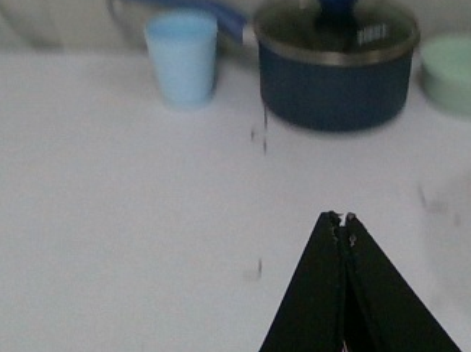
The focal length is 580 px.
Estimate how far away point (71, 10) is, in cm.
67.6
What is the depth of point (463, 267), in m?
0.429
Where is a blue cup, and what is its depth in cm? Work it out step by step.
Location: (179, 36)
Edge pixels: (181, 10), (181, 107)
Size in pixels = 107 − 10 = 97 px
True size ≈ 10.6 cm
Distance from the camera = focal length × true size / size in pixels = 580 × 10.6 / 97 = 63.4 cm
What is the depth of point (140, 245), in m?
0.453
